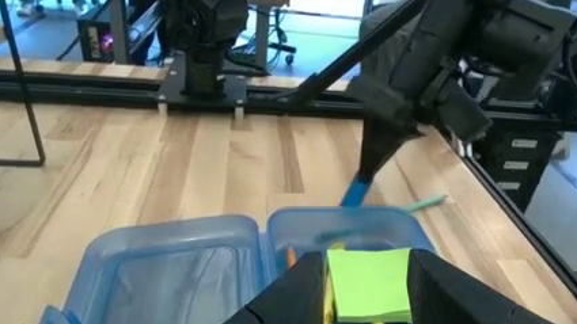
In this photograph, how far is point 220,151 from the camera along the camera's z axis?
22.62 inches

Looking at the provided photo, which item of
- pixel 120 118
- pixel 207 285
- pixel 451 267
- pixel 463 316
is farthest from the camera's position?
pixel 120 118

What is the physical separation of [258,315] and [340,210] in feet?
1.129

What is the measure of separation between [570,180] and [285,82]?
2299mm

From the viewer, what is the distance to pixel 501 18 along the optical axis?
375mm

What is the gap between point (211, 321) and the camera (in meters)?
0.332

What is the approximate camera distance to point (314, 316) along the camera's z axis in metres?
0.080

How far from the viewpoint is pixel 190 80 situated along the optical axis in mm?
657

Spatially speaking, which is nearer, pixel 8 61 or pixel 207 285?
pixel 207 285

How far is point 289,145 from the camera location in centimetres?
60.4

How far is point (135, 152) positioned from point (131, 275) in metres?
0.218

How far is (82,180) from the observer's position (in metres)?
0.488

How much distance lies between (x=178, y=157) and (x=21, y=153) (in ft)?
0.565

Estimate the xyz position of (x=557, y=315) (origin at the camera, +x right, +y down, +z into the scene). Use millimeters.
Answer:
(237, 135, 359)

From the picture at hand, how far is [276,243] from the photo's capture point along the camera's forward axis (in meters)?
0.375

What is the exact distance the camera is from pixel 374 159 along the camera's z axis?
46.1 cm

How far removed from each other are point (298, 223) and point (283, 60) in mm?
2795

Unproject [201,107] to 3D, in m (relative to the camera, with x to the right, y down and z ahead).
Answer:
(-0.125, -0.078, 0.661)

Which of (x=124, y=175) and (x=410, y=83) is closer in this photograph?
(x=410, y=83)

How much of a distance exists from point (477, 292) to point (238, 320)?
43 millimetres

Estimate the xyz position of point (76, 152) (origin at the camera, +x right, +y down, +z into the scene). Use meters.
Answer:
(-0.248, -0.010, 0.539)

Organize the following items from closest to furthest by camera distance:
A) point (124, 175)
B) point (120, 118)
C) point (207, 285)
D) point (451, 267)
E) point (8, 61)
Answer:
point (451, 267)
point (207, 285)
point (124, 175)
point (120, 118)
point (8, 61)

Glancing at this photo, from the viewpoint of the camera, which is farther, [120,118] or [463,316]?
[120,118]
